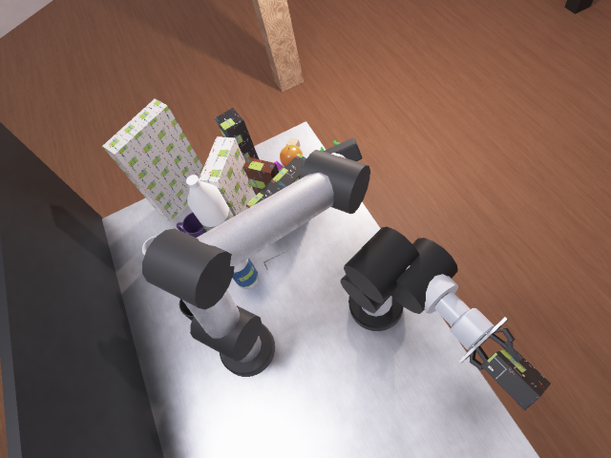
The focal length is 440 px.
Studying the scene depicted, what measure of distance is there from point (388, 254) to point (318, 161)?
9.43 inches

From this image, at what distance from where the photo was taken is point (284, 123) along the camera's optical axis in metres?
2.513

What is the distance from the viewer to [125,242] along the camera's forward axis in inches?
55.34

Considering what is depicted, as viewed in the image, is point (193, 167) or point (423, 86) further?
point (423, 86)

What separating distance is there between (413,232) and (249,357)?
3.872ft

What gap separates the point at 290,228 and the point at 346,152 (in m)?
0.289

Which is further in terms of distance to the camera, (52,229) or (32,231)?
(52,229)

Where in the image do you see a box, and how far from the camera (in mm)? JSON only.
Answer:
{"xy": [157, 157], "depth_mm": 1248}

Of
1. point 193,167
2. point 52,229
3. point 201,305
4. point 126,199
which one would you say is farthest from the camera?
point 126,199

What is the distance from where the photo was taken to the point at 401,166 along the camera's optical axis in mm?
2232

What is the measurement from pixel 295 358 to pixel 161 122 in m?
0.729

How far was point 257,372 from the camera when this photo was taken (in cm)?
111.3

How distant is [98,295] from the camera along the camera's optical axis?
3.792 feet

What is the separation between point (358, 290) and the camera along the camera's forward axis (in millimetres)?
959

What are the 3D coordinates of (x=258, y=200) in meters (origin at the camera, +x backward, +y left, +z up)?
(-1.214, 0.131, 0.078)

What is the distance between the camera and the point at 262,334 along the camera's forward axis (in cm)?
114.4

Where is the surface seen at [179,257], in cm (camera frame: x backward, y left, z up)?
(-74.0, 21.4, -4.8)

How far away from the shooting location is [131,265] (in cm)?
135.8
